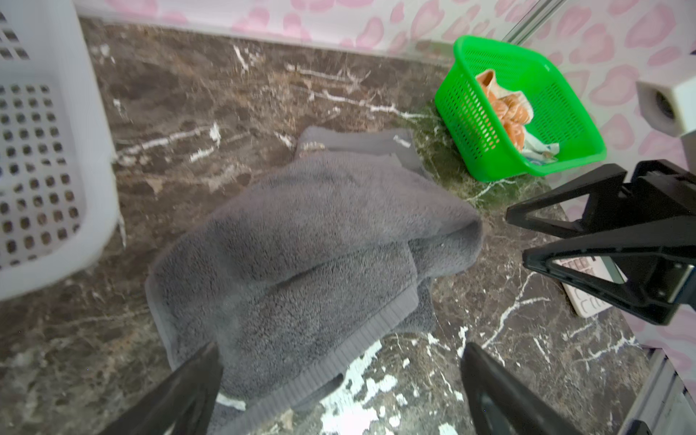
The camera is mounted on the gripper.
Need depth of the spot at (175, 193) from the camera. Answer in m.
0.252

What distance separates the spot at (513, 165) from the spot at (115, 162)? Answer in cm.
51.3

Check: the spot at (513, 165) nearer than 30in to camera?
Yes

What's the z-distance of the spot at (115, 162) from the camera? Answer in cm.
24.1

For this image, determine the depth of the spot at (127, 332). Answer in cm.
20.1

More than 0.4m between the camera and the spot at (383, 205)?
No

